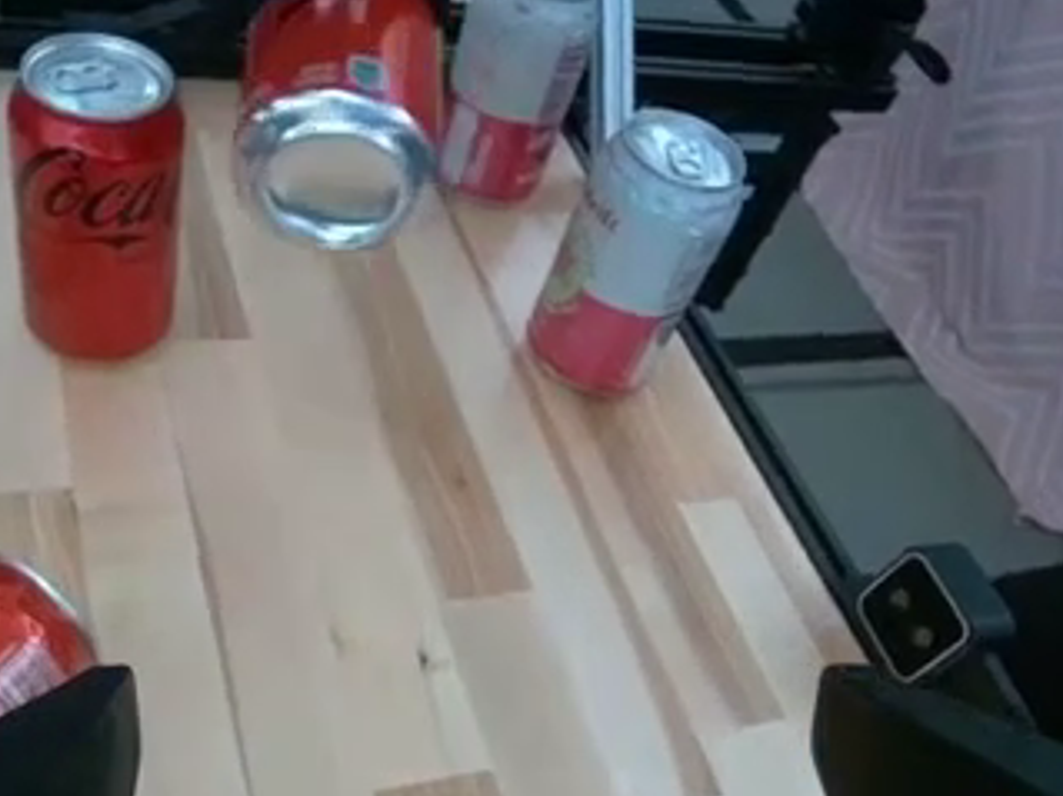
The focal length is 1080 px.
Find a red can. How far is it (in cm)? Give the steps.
Location: (344, 48)
Opposite edges: (244, 83), (441, 83)
Size in pixels = 441 - 244 = 197 px
Physical size ≈ 6.3 cm
Depth = focal length · physical size / size in pixels = 1080 · 6.3 / 197 = 34.5 cm
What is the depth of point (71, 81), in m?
0.40
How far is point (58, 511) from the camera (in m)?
0.43
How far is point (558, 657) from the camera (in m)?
0.43
